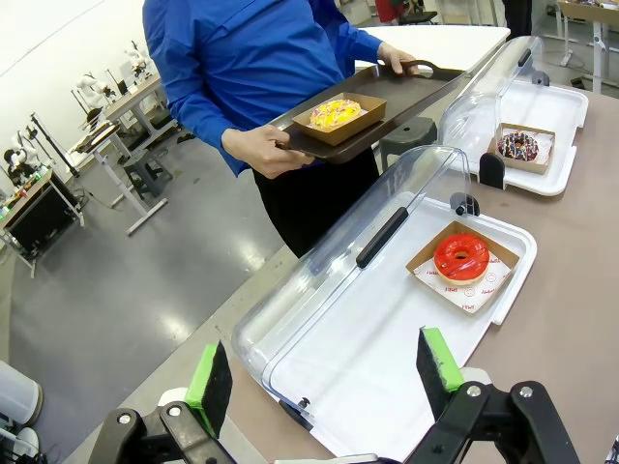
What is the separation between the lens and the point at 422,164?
47.7 cm

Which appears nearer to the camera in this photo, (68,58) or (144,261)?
(144,261)

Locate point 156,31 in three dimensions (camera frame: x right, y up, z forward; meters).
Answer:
(-0.320, 0.429, 0.597)

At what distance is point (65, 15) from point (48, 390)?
4906mm

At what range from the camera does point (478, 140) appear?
2.319 ft

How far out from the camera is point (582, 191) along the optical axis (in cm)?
53.8

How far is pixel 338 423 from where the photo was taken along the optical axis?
44.2 cm

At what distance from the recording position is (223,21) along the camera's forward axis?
598mm

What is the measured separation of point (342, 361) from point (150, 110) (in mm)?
5177

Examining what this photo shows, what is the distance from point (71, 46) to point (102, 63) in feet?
1.956

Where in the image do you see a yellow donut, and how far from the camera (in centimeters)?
(337,112), 58.1 centimeters

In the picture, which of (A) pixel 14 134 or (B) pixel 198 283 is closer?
(B) pixel 198 283

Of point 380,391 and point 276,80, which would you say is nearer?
point 380,391

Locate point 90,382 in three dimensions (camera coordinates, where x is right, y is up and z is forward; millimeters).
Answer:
(-1444, -971, 1855)

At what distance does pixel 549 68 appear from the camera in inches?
92.75

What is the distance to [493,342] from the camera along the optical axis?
0.442 meters

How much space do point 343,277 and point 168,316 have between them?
194.5cm

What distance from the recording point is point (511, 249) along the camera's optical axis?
0.515 meters

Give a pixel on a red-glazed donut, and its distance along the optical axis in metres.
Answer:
[462,258], 0.520 metres
